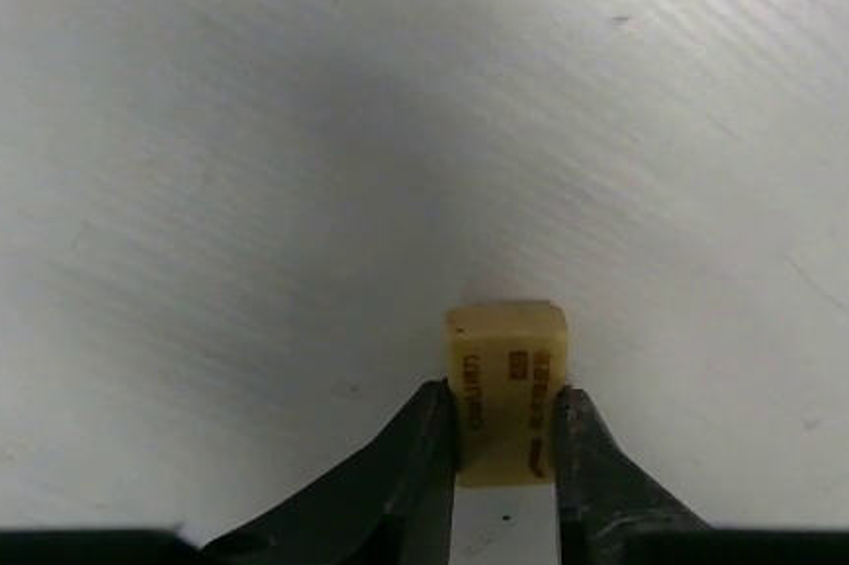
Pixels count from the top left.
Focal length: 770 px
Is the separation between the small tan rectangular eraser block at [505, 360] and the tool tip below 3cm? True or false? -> True
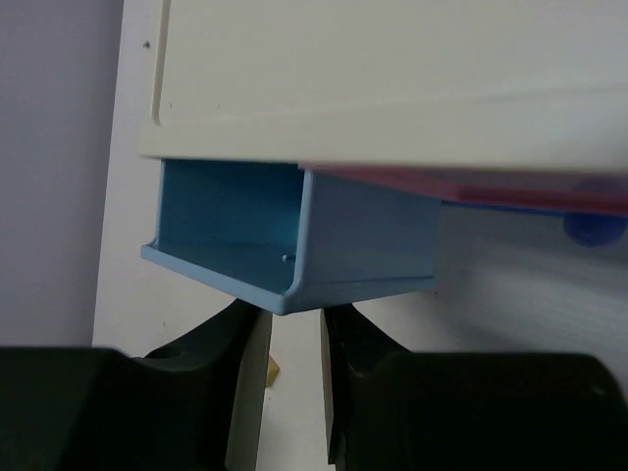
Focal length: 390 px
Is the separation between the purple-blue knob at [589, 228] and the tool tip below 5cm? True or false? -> False
